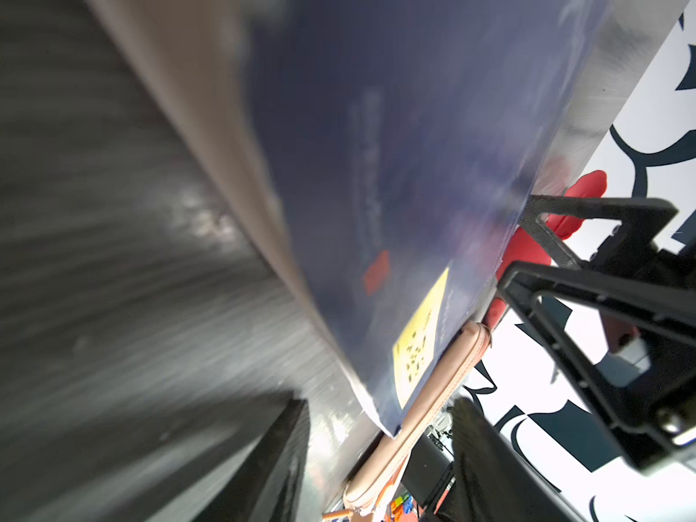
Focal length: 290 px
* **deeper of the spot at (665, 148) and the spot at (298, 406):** the spot at (665, 148)
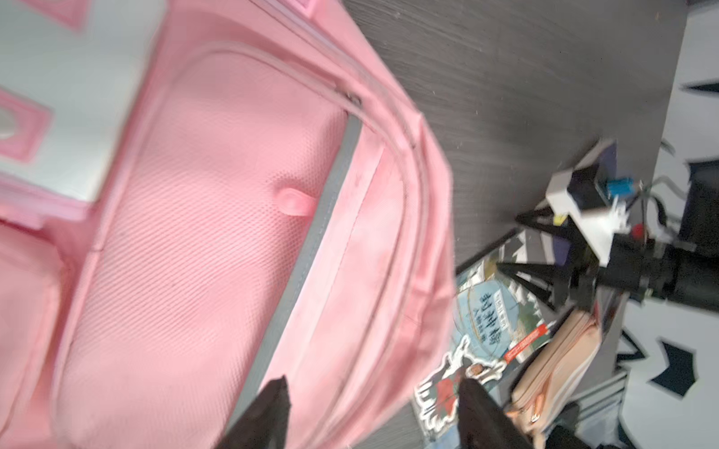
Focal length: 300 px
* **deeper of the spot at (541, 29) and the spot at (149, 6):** the spot at (541, 29)
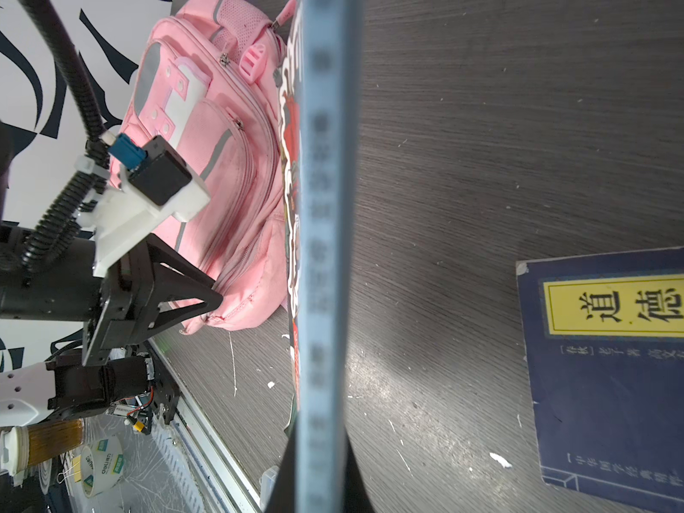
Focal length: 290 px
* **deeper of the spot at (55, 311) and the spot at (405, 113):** the spot at (405, 113)
